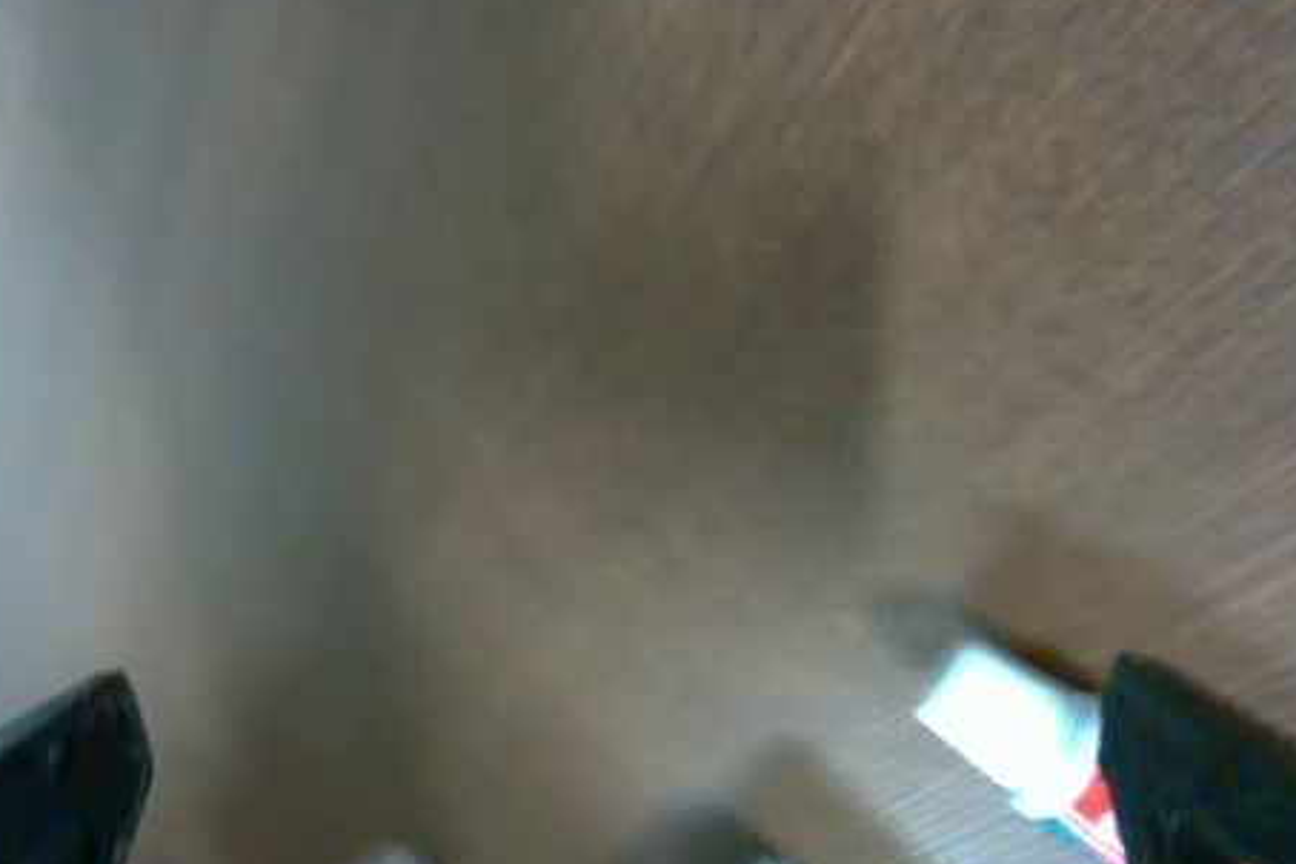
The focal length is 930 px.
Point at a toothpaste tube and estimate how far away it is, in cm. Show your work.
Position in the image: (1019, 725)
Edges: (1013, 800), (1081, 694)
Size in pixels = sqrt((1081 - 1013)^2 + (800 - 694)^2) = 126 px
Real size ≈ 2.1 cm
Depth = focal length * real size / size in pixels = 930 * 2.1 / 126 = 15.5 cm
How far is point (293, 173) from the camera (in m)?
0.235
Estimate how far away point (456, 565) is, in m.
0.245
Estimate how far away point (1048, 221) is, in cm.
14.0
